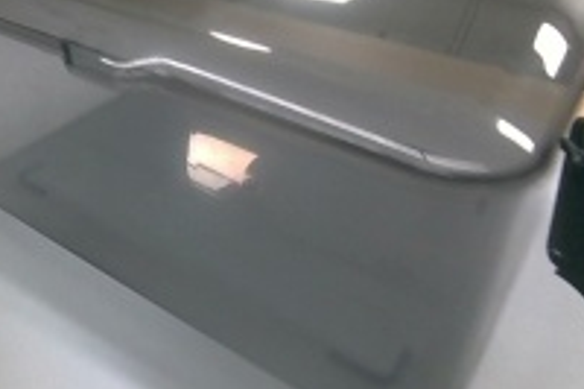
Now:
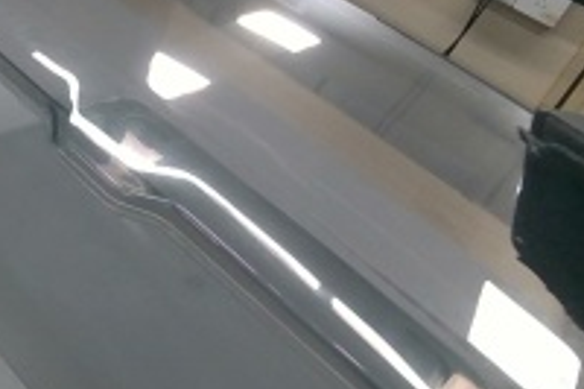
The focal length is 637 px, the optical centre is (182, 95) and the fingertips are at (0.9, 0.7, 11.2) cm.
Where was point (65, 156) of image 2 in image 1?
[78, 72]
